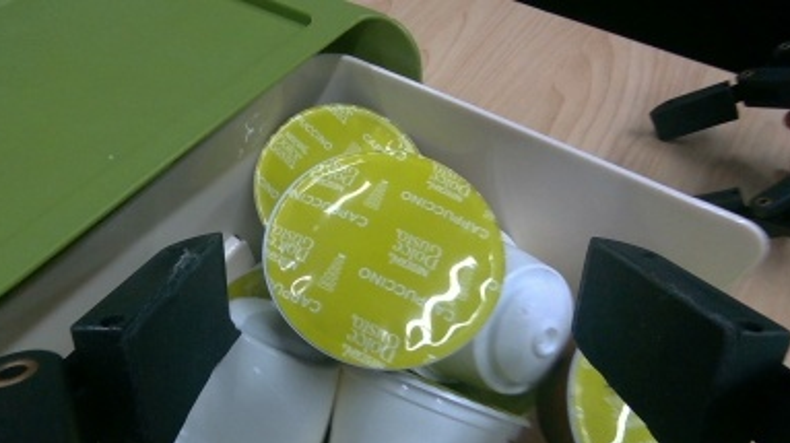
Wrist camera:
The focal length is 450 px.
How wide is the yellow-green foil-topped capsule, for grasping purposes?

52 mm

From the camera, how far is the yellow-green foil-topped capsule?

97 mm

